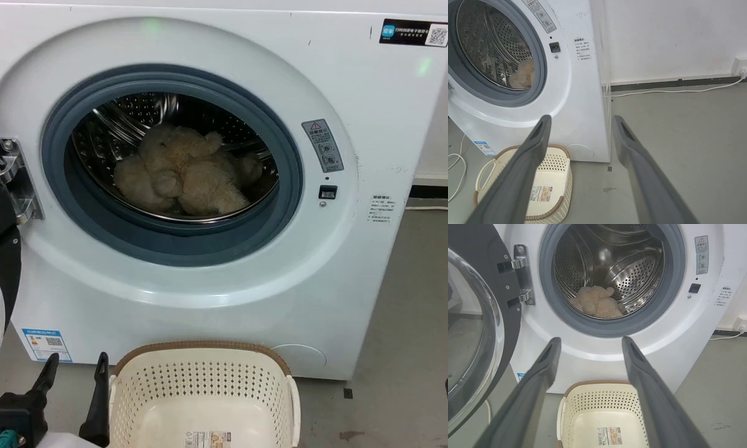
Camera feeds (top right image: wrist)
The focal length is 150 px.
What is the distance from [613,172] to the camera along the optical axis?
607mm

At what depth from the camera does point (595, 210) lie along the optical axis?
0.511m

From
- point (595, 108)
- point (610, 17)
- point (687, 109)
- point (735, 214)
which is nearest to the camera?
point (595, 108)

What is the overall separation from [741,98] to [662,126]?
1.438ft

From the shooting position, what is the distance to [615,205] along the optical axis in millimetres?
523

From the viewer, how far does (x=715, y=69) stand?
882 millimetres

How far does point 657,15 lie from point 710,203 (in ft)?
2.521

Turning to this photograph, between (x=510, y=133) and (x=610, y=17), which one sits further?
(x=610, y=17)

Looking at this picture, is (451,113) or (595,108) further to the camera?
(451,113)

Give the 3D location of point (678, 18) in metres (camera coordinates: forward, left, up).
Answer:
(0.737, -0.369, 0.430)

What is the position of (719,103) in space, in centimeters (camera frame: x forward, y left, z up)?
(82.1, -59.7, 4.4)

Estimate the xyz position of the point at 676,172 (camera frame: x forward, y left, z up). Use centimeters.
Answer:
(58.7, -28.0, -21.9)

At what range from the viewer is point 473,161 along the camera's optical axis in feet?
2.325

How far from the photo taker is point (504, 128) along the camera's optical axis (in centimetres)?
52.8

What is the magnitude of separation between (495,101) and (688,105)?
2.890ft

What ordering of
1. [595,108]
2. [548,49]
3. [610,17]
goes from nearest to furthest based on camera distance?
[548,49] < [595,108] < [610,17]

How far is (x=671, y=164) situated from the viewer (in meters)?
0.612

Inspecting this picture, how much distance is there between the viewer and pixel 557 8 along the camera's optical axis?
0.278 meters

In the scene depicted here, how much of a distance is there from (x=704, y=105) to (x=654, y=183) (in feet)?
2.978

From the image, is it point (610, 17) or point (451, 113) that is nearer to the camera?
point (451, 113)

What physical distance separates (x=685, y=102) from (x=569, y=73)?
713 millimetres

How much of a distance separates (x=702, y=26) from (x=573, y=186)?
0.911 m

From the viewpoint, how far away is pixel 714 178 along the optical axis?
0.558 m
